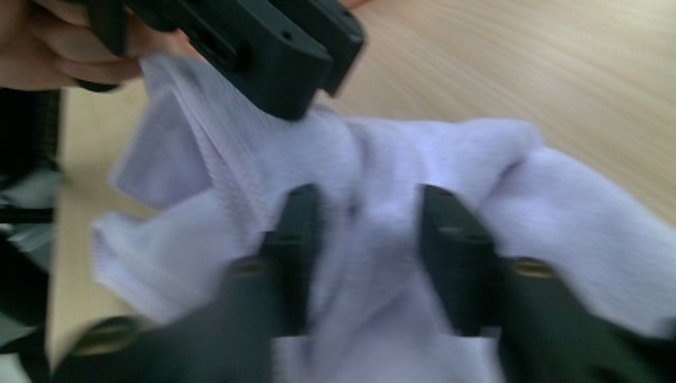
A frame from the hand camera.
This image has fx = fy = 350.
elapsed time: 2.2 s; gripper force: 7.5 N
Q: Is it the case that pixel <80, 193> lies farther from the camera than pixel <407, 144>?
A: Yes.
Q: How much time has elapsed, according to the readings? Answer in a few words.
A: 2.2 s
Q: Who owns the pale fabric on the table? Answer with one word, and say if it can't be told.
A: Unknown
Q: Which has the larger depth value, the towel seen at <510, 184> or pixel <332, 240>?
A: The towel seen at <510, 184>.
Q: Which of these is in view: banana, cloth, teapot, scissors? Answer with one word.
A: Cloth
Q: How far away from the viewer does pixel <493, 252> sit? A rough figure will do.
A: Approx. 3in.
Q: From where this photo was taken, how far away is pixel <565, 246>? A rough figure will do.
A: Approx. 5in.
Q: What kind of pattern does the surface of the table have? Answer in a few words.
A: Light wood grain
